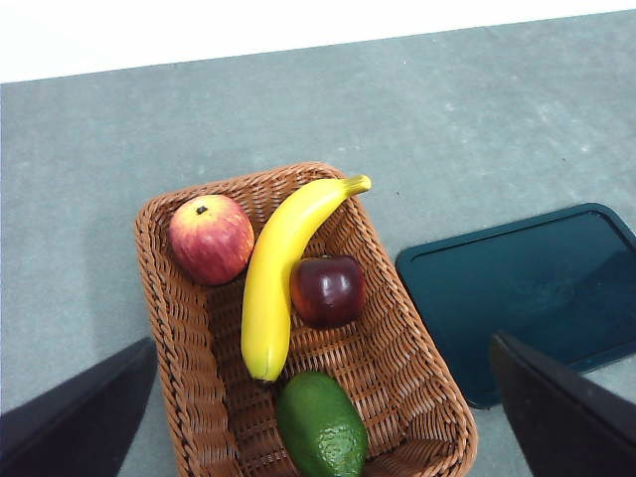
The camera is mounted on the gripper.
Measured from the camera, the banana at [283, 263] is 38.7 cm away.
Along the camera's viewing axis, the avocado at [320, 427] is 30.7 cm out.
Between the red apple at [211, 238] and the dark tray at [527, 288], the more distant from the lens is the dark tray.
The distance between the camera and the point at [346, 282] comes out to 36.4 cm.
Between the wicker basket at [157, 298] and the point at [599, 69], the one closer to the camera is the wicker basket at [157, 298].
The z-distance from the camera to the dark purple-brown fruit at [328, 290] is 35.9 cm.
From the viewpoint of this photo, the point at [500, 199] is 52.2 cm away.
